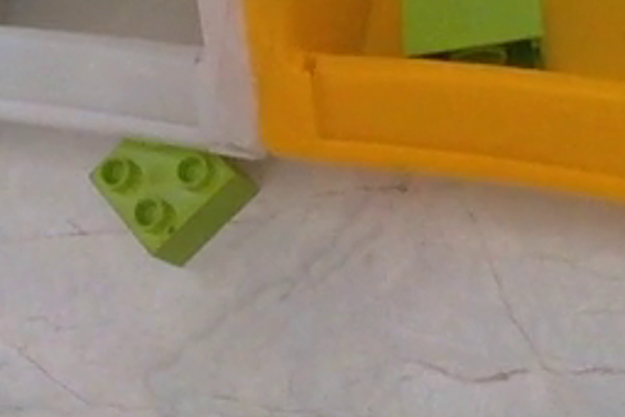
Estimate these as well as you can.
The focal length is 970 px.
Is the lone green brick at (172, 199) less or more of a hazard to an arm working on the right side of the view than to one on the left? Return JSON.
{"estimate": "less"}
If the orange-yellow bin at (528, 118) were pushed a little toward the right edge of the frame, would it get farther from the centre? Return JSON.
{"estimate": "yes"}
